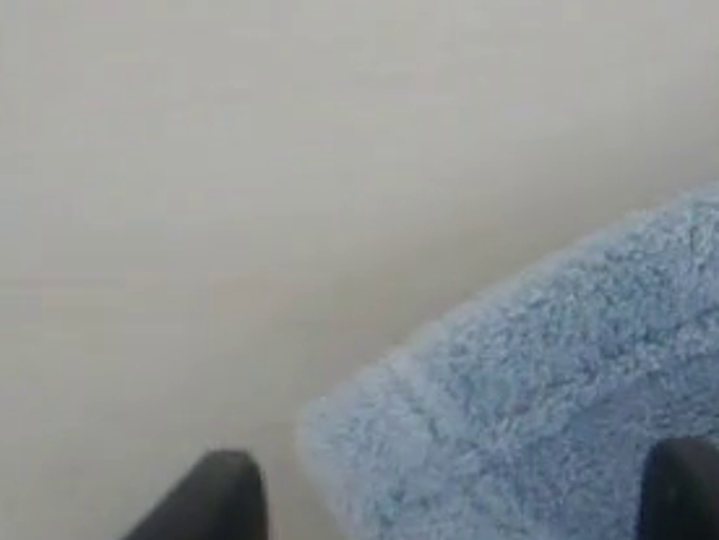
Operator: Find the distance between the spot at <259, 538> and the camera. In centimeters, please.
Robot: 11.2 centimeters
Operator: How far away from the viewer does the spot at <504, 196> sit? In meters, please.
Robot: 0.198 meters
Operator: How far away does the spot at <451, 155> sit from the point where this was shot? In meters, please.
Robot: 0.199 meters
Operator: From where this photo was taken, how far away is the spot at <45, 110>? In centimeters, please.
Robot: 20.2 centimeters
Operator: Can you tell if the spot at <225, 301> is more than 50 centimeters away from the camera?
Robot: no
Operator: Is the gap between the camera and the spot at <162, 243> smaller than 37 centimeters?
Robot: yes
